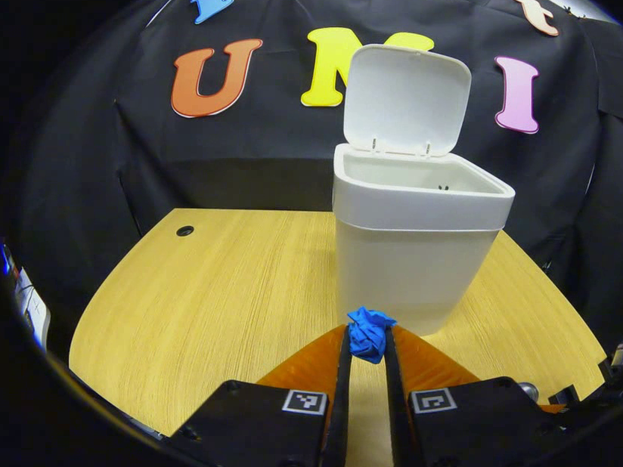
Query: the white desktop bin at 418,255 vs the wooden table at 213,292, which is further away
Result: the wooden table
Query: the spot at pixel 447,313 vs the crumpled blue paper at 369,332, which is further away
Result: the spot at pixel 447,313
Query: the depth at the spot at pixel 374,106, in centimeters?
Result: 27.8 cm
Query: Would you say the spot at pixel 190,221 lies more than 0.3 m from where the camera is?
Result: yes
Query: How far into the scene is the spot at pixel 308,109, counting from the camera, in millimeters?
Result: 528 mm
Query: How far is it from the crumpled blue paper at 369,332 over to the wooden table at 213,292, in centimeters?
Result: 33.9 cm
